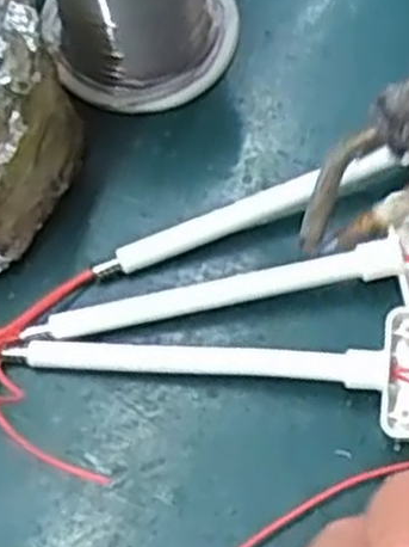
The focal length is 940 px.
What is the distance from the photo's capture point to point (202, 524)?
0.849 ft

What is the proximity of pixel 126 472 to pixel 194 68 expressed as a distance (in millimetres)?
136

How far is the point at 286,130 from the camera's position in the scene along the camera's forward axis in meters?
0.31

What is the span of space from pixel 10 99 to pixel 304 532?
0.14 metres

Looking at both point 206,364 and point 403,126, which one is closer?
point 403,126

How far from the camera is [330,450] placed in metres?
0.26

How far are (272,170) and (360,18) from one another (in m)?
0.07

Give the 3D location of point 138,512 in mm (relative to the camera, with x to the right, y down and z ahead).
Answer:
(-18, 67, 263)

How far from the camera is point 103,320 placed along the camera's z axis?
280 millimetres

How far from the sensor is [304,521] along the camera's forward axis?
256mm

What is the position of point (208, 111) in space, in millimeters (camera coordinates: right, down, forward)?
(2, -54, 318)

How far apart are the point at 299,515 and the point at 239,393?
0.04 metres

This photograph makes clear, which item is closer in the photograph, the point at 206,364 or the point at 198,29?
the point at 206,364

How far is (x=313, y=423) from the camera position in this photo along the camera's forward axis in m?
0.27

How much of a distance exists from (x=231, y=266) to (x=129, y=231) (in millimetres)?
34

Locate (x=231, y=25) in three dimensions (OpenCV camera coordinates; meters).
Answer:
(0.010, -0.084, 0.328)

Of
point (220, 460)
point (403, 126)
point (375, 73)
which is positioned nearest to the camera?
point (403, 126)

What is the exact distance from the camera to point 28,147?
0.28 meters

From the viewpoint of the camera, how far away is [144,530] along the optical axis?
26.0 centimetres

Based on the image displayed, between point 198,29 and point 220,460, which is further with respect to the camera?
point 198,29

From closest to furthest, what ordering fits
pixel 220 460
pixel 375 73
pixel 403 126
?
pixel 403 126 < pixel 220 460 < pixel 375 73

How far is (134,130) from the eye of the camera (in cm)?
31.5

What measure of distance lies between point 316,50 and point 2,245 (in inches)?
4.86
